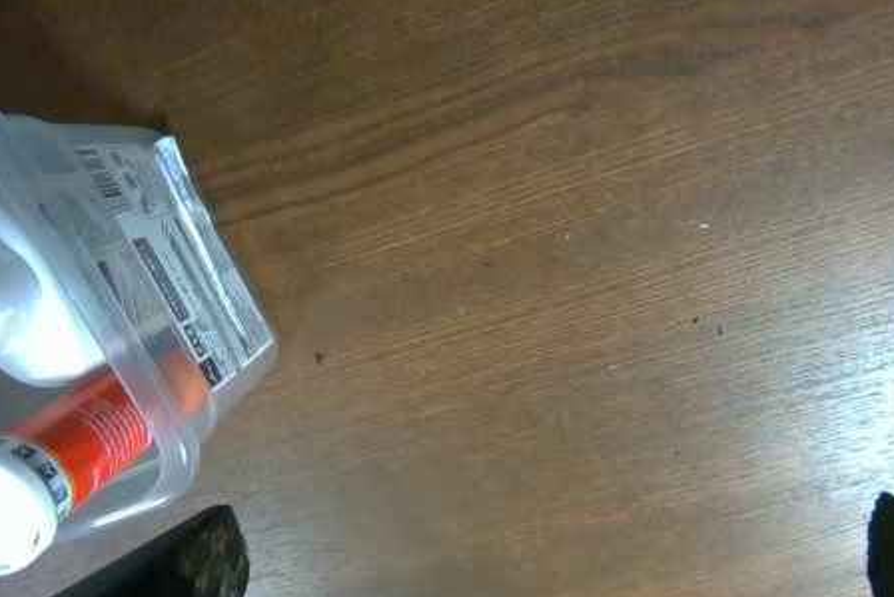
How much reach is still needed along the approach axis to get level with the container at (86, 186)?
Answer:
12.3 centimetres.
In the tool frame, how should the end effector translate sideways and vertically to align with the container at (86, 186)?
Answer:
13.8 centimetres left / 2.2 centimetres up.
